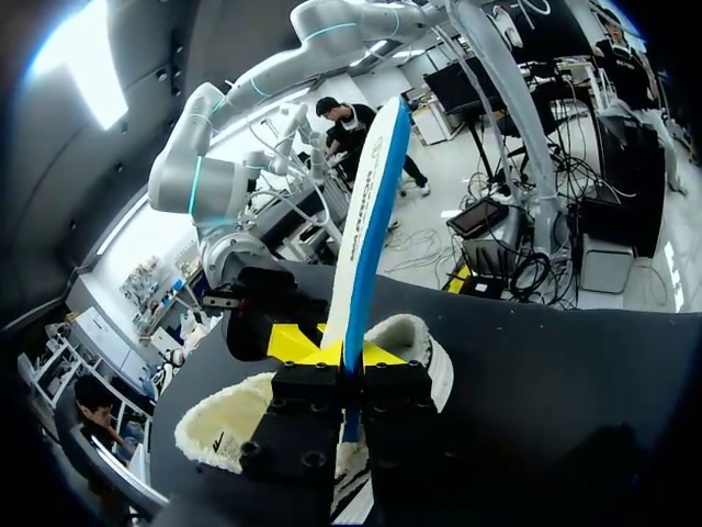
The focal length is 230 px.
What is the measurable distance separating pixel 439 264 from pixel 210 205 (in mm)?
1336

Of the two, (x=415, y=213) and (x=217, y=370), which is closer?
(x=217, y=370)

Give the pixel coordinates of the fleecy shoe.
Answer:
(236, 422)

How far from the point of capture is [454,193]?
6.283 feet

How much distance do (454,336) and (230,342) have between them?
217mm

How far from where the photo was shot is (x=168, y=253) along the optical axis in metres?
3.488

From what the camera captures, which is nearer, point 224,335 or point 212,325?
point 224,335

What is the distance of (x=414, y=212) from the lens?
207.1 cm

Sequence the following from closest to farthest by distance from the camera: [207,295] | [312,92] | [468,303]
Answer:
[207,295] → [468,303] → [312,92]

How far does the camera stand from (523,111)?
46.9 centimetres

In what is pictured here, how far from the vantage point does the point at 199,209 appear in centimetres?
29.0

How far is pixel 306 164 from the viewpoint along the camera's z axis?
1.893 metres

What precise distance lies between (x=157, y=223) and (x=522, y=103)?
17.164 feet

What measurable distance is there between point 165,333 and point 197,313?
275.9 cm

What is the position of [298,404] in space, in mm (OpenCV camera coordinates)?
(-20, 53, 70)

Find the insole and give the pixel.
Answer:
(372, 198)

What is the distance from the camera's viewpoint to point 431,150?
10.687 ft

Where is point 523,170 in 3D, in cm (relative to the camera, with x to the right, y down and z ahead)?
(142.7, -72.8, 145.2)

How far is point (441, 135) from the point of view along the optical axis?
325.5 centimetres
